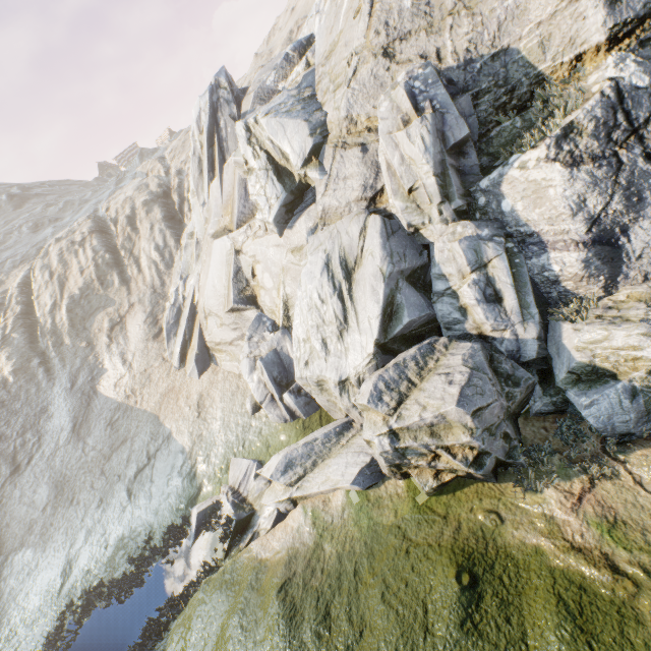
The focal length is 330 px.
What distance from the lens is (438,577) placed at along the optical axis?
6.18m

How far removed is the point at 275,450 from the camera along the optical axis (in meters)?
12.6

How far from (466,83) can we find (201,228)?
17812 mm

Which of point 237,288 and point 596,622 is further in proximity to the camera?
point 237,288

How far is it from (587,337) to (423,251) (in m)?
4.70

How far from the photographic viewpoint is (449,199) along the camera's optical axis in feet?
28.1

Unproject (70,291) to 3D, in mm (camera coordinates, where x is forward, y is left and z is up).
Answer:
(29109, 22787, 3047)

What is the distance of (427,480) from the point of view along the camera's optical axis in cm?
767

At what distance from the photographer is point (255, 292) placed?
51.9ft

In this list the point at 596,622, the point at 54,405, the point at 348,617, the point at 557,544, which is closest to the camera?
the point at 596,622

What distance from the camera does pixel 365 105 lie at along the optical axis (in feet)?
35.0

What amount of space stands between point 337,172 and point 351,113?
1913 mm

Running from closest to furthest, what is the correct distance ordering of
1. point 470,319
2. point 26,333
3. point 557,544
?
point 557,544 < point 470,319 < point 26,333

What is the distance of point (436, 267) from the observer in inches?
350

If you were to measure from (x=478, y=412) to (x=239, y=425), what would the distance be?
1122 centimetres

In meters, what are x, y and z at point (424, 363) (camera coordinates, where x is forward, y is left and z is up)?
(8.04, -2.45, -0.94)

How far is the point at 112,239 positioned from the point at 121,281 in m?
8.75

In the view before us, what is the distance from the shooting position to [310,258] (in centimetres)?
1205

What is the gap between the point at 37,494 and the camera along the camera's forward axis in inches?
742

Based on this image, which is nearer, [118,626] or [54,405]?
[118,626]

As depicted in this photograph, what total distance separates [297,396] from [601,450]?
30.3 ft

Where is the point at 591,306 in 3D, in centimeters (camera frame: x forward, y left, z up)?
(705, -576, 41)

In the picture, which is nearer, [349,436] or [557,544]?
[557,544]
